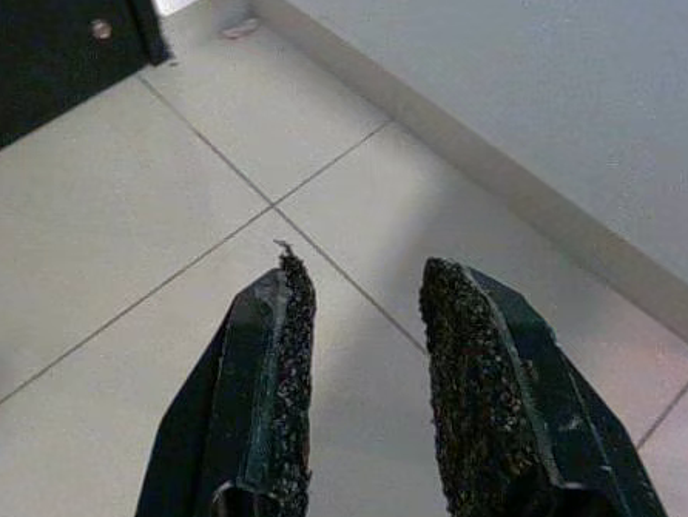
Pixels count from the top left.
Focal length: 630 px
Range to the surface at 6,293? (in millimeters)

891 mm

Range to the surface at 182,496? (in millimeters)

68 mm

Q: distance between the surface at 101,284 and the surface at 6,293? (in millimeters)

140 mm

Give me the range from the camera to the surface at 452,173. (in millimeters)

992 mm

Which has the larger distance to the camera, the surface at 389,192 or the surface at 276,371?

the surface at 389,192

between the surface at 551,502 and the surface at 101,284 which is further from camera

the surface at 101,284

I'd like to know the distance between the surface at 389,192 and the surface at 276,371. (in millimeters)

904 mm

